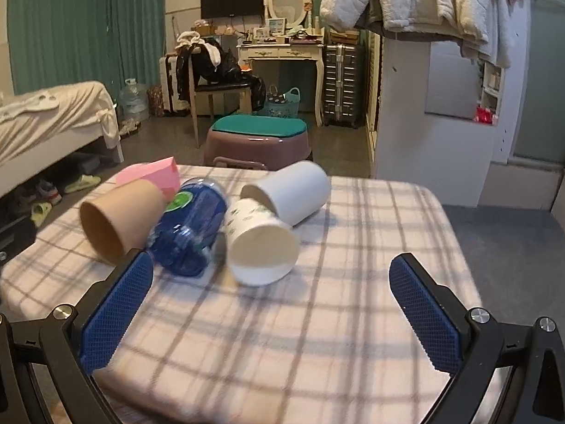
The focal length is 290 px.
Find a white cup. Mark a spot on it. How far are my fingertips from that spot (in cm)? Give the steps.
Where the fingertips would meet: at (275, 248), depth ≈ 12.9 cm
White cup: at (261, 244), depth ≈ 26.0 cm
Ahead = object depth − fingertip depth = 26.0 − 12.9 = 13.1 cm
Right of the fingertips ≈ -1.2 cm
Down from the fingertips ≈ 3.3 cm
Distance = √(ahead² + right² + down²) = √(13.1² + (-1.2)² + 3.3²) = 13.6 cm
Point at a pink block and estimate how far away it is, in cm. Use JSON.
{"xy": [163, 173], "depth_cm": 39.5}
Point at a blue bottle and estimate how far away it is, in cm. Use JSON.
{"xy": [184, 236], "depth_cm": 26.0}
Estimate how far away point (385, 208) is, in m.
0.387
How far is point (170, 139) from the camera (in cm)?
224.6
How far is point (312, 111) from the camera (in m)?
2.590
